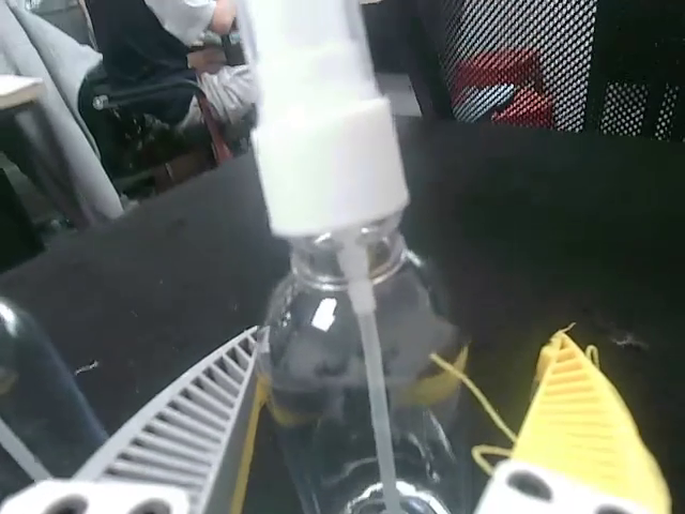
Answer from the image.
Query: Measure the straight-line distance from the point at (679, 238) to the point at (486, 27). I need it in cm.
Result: Best guess: 168.9 cm.
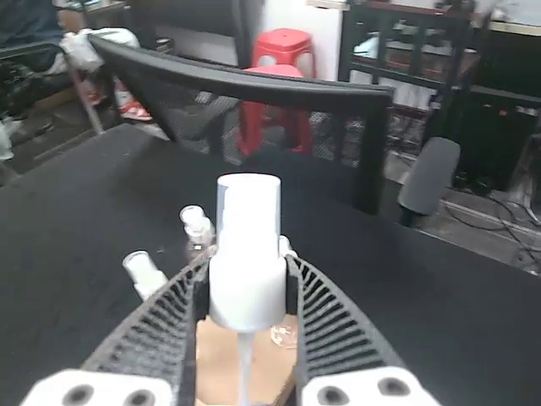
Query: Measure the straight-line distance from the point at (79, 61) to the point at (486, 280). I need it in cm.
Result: Best guess: 177.1 cm.
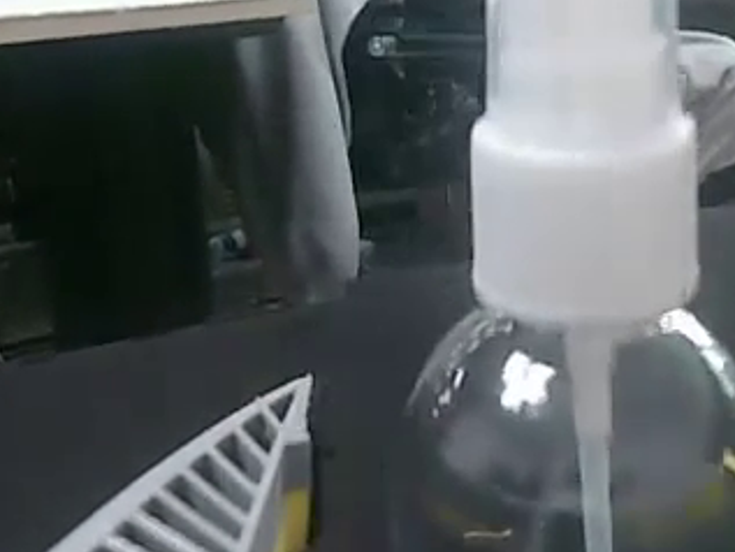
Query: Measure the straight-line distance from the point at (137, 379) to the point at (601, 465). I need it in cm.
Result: Best guess: 24.5 cm.
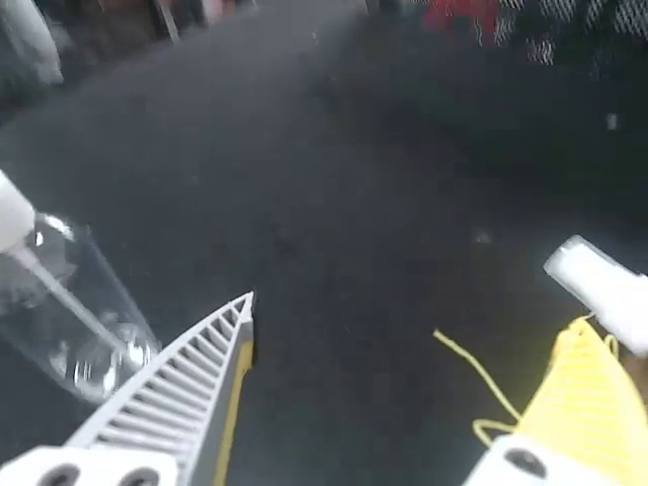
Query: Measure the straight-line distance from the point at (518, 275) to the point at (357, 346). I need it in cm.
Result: Best guess: 9.2 cm.
